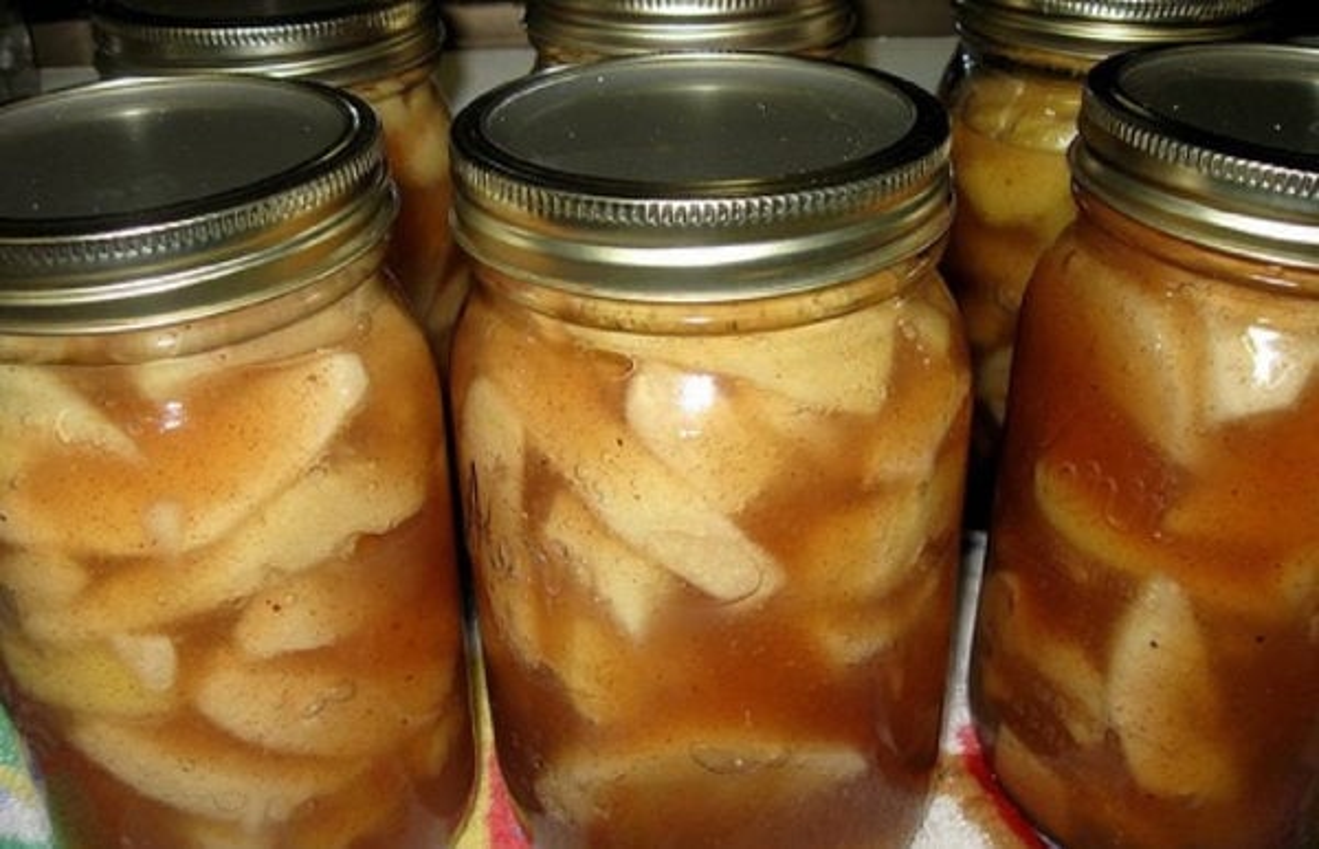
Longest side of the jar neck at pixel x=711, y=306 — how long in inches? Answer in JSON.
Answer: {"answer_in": 3.2}
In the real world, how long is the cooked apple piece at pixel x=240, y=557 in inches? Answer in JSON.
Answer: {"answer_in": 3.0}
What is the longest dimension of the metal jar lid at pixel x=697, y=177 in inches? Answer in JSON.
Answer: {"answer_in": 3.6}
